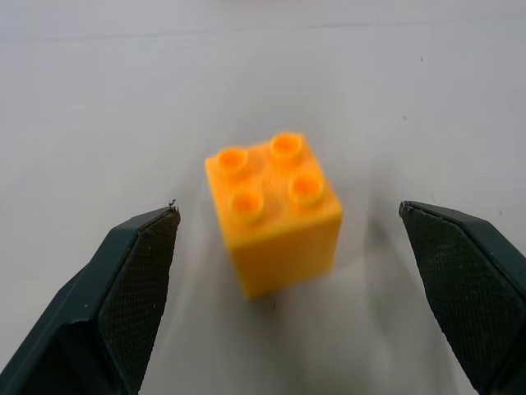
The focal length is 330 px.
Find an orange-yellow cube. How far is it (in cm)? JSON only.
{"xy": [278, 207], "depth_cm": 9.1}
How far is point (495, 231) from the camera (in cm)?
7.0
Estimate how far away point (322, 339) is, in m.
0.100
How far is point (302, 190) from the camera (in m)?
0.093
